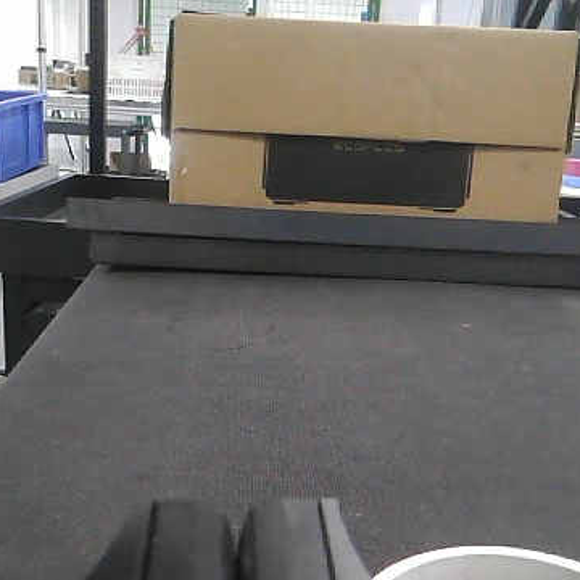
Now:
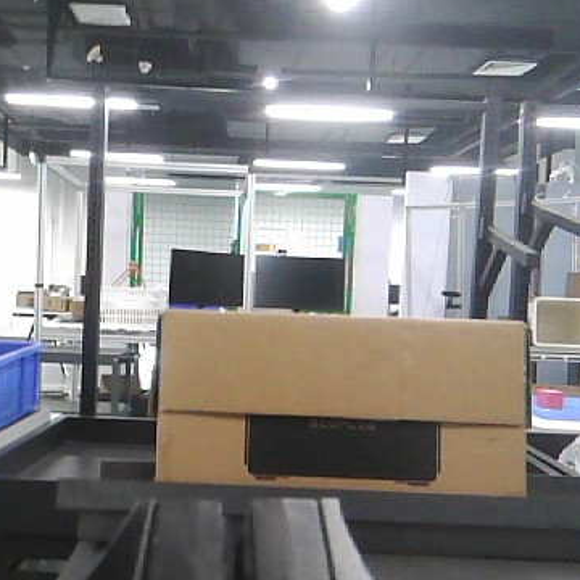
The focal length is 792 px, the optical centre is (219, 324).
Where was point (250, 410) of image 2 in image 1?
[270, 129]
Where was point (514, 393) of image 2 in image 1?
[558, 113]
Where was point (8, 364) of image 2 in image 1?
[11, 110]
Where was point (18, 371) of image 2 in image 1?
[22, 120]
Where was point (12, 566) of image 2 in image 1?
[27, 309]
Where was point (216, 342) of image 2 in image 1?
[236, 51]
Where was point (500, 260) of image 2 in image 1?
[545, 2]
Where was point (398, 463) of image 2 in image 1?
[425, 188]
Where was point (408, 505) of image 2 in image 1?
[432, 230]
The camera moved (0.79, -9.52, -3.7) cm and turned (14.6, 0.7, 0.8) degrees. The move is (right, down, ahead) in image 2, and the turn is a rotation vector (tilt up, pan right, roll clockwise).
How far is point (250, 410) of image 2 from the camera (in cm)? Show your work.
Match in image 1: (270, 129)
Lens distortion: small
With the camera's turn undone = (270, 129) rotated by (-14.6, -0.7, -0.8) degrees = (258, 334)
Shift in y = 334 - 410 = -76 px
Pixels from centre = 334 - 324 = 10 px
Depth = (focal length * move down - pixels from centre * move ahead) / shift = (792 * (-9.52) - 10 * (-3.7)) / (-76) = (-7539.84 - (-37)) / (-76) = -7502.84 / (-76) = 98.7 cm
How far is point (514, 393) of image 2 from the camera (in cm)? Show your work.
Match in image 1: (558, 113)
Lens distortion: small
With the camera's turn undone = (558, 113) rotated by (-14.6, -0.7, -0.8) degrees = (534, 316)
Shift in y = 316 - 393 = -77 px
Pixels from centre = 316 - 324 = -8 px
Depth = (focal length * move down - pixels from centre * move ahead) / shift = (792 * (-9.52) - (-8) * (-3.7)) / (-77) = (-7539.84 - 29.6) / (-77) = -7569.44 / (-77) = 98.3 cm
